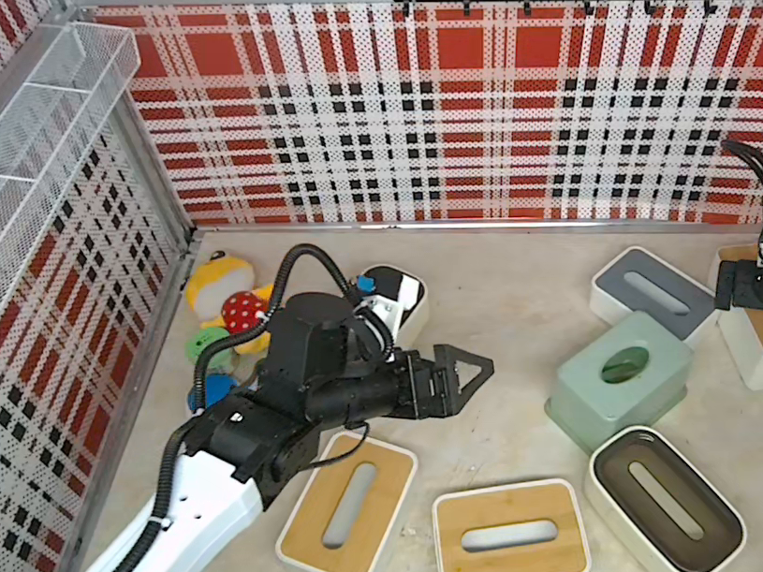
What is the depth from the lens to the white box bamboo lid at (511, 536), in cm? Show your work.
Edge pixels: (436, 547), (586, 526)
Actual size ~ 18.3 cm
Apparent size = sqrt((586 - 436)**2 + (547 - 526)**2) = 151 px
Focal length ~ 690 px
Depth = focal length * actual size / apparent size = 690 * 18.3 / 151 = 83.6 cm
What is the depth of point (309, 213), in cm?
128.0
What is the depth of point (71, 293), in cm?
95.5
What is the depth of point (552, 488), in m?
0.860
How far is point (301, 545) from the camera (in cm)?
82.2
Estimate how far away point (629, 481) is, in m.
0.865
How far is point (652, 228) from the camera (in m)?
1.291
